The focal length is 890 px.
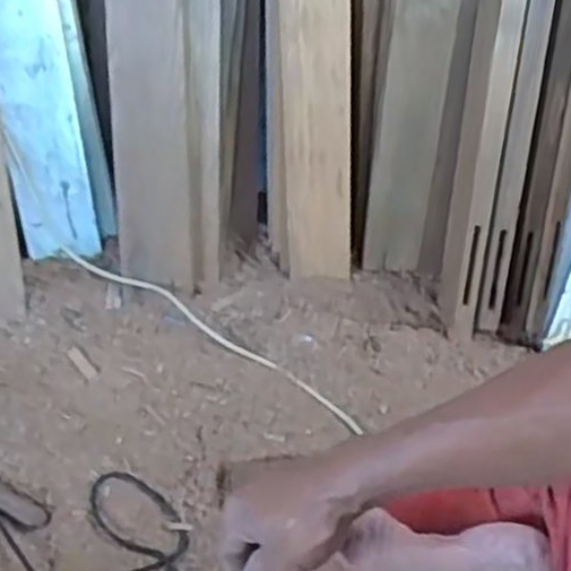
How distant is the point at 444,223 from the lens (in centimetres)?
151.5

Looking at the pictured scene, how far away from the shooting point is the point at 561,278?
140.6 centimetres

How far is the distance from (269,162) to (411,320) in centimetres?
37.3

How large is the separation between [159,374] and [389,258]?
0.444 m

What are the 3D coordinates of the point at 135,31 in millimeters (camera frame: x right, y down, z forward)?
(-231, -393, 1385)

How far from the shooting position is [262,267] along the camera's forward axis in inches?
62.77

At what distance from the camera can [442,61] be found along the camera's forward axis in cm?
135.6

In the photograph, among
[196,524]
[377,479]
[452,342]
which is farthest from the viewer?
[452,342]

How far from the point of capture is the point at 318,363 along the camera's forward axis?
143.0 cm

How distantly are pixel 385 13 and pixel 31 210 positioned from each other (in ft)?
2.166

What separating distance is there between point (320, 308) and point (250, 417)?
245 millimetres

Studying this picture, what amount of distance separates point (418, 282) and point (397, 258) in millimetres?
59

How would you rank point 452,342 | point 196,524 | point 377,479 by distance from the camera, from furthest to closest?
point 452,342
point 196,524
point 377,479

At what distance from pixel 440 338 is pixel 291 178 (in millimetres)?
356

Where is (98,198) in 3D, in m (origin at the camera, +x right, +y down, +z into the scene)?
(-0.317, -0.149, 1.533)

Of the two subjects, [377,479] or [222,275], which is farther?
[222,275]

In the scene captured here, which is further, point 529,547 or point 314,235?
point 314,235

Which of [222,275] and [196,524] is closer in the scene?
[196,524]

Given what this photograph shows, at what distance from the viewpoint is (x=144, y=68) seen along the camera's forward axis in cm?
141.5

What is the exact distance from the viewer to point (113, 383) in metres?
1.425

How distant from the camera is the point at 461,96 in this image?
138.7cm

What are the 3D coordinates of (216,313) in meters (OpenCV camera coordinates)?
(-0.115, 0.048, 1.504)

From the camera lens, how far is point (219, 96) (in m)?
1.470
